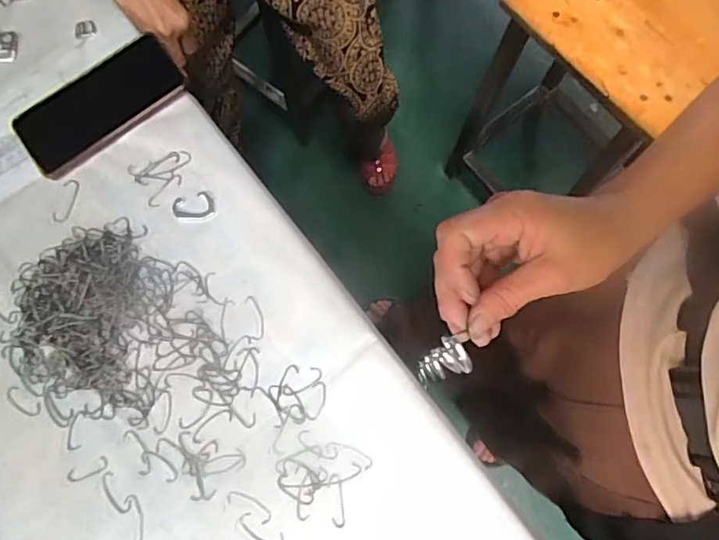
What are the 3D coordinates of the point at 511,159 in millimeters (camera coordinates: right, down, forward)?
(368, -265, 1239)

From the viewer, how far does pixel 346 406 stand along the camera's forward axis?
0.44m

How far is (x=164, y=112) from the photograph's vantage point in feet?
1.67

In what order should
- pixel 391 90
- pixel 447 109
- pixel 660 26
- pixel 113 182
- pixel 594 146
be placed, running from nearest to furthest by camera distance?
pixel 113 182
pixel 660 26
pixel 391 90
pixel 594 146
pixel 447 109

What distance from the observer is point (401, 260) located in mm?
1355

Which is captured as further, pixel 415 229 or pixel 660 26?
pixel 415 229

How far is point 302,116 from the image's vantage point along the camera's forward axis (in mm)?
1275

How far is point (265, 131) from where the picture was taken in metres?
1.27

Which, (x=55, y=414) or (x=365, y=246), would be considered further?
(x=365, y=246)

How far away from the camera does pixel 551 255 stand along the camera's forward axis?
27.1 centimetres

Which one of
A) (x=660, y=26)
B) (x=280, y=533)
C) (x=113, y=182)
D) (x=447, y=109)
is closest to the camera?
(x=280, y=533)

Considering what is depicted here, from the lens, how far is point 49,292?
461mm

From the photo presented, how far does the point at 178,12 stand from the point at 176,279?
11.91 inches

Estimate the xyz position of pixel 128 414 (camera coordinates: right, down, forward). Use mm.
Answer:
(-200, 125, 447)

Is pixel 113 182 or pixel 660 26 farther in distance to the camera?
pixel 660 26

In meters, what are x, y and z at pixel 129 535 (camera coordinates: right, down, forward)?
(-0.190, 0.220, 0.426)

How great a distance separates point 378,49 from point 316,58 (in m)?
0.10

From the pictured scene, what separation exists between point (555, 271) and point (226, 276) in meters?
0.30

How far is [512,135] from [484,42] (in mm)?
427

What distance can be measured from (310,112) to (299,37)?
444mm

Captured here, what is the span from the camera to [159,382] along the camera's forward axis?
0.45 metres

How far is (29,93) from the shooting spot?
522 mm

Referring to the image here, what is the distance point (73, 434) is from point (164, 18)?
1.408ft
